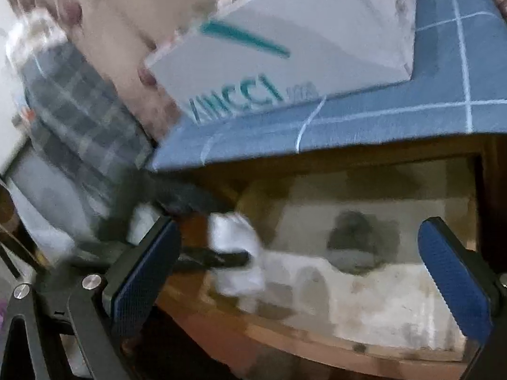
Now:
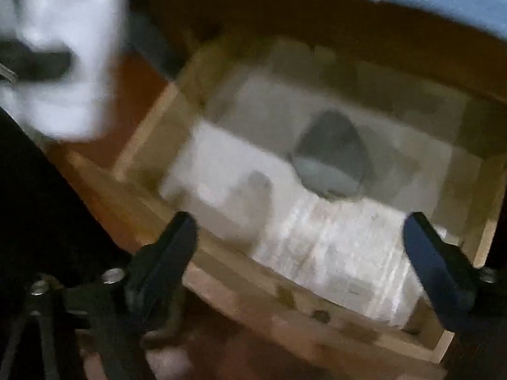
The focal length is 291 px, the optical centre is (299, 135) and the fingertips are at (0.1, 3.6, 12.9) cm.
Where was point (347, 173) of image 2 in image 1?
[365, 250]
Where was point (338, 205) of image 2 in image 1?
[368, 276]
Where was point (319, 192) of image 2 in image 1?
[351, 271]
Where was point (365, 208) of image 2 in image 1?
[388, 271]
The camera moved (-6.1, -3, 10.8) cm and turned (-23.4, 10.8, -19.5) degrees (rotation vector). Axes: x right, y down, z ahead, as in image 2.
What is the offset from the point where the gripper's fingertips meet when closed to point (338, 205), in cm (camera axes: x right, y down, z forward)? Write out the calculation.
Same point in image 1: (368, 276)
Lens distortion: large, but it has little effect on this depth
With the camera's turn undone = (368, 276) rotated by (23.4, -10.8, 19.5) degrees = (282, 152)
Shift in x = 282 - 338 = -56 px
Pixels from centre = 282 - 299 = -17 px
Depth = (focal length · move right - pixels from centre · move ahead) / shift = (291 · (-6.1) - (-17) · 10.8) / (-56) = (-1775.1 - (-183.6)) / (-56) = -1591.5 / (-56) = 28.4 cm
Right of the camera ≈ 4.0 cm
Down from the camera ≈ 7.1 cm
From the fingertips = (right, down, depth) - fingertips = (4.0, 7.1, 28.4) - (0.1, 3.6, 12.9) = (3.9, 3.5, 15.5) cm
Between the fingers? no
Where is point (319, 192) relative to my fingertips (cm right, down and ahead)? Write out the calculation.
Same point in image 1: (351, 271)
Lens distortion: large, but it has little effect on this depth
With the camera's turn undone = (351, 271) rotated by (23.4, -10.8, 19.5) degrees = (269, 144)
Shift in x = 269 - 319 = -50 px
Pixels from centre = 269 - 299 = -30 px
Depth = (focal length · move right - pixels from centre · move ahead) / shift = (291 · (-6.1) - (-30) · 10.8) / (-50) = (-1775.1 - (-324)) / (-50) = -1451.1 / (-50) = 29.0 cm
Right of the camera = (x - centre x) · depth / focal length = (319 - 299) · 29.0 / 291 = 2.0 cm
Down from the camera = (y - centre y) · depth / focal length = (192 - 135) · 29.0 / 291 = 5.7 cm
From the fingertips = (right, down, depth) - fingertips = (2.0, 5.7, 29.0) - (0.1, 3.6, 12.9) = (1.9, 2.1, 16.1) cm
Between the fingers? no
